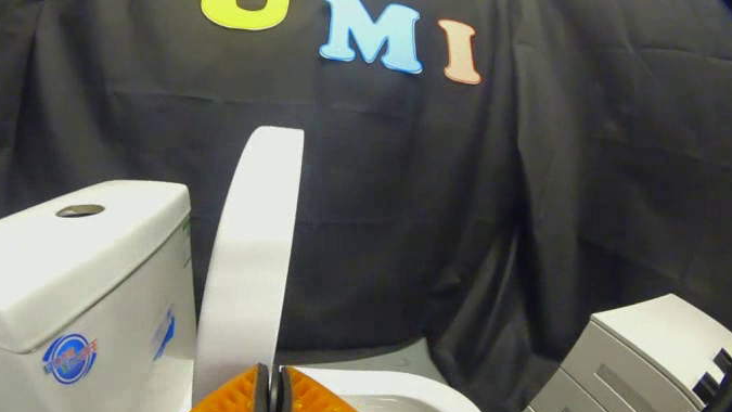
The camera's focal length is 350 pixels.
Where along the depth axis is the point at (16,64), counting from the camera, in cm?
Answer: Roughly 51.3 centimeters.
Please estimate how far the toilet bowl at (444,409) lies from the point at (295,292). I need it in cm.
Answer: 79.0 centimeters
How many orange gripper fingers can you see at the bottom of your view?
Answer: Two
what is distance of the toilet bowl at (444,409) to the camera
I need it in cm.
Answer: I'd say 46.2 centimeters.
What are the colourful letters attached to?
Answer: The black cloth backdrop
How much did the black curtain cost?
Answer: I can't tell from the photo
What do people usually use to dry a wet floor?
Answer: A mop
